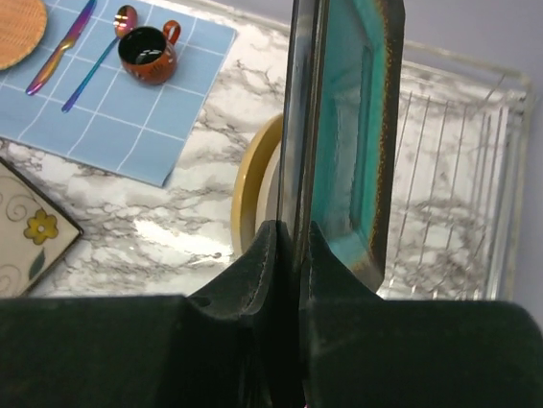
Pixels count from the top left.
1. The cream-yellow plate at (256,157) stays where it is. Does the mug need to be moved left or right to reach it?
Right.
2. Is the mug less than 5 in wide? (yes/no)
Yes.
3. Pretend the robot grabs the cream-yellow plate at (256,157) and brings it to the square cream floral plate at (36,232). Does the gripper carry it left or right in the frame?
Left.
